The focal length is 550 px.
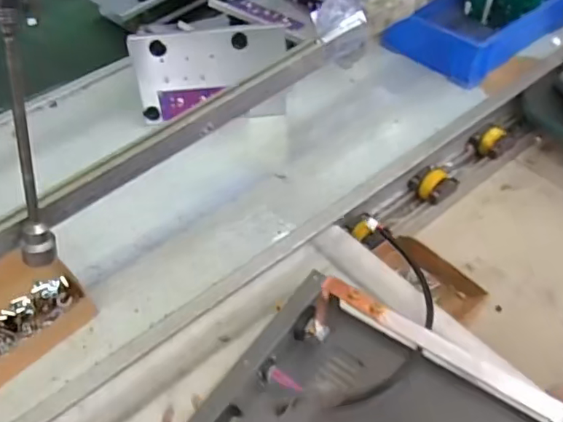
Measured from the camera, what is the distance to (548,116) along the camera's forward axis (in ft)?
2.988

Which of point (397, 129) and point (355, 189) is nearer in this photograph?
point (355, 189)

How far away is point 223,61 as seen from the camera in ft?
2.704

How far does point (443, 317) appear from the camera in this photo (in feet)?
2.187

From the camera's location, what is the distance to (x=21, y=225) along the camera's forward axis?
38.6 cm

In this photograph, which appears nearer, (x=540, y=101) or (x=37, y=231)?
(x=37, y=231)

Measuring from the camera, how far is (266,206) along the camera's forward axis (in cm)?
76.2

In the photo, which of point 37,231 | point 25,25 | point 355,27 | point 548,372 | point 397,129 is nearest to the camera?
point 37,231

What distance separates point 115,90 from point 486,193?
2.134ft

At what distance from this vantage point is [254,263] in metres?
0.696

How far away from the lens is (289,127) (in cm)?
89.7

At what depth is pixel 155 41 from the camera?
794mm

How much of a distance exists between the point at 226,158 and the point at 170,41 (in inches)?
7.57

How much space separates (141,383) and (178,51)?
0.479 metres

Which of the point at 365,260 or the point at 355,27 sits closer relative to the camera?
the point at 355,27

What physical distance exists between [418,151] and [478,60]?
0.670ft

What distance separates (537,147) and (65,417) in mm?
831

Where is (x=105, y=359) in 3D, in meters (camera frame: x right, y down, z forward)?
(-0.199, 0.168, 0.611)

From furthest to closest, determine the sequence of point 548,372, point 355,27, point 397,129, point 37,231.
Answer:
point 397,129 > point 548,372 > point 355,27 > point 37,231

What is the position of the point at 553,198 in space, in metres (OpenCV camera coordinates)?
(0.417, -0.020, 0.878)

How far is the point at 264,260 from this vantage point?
69.9cm

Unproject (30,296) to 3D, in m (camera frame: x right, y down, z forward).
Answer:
(-0.305, 0.104, 0.652)

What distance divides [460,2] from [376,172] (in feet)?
1.625
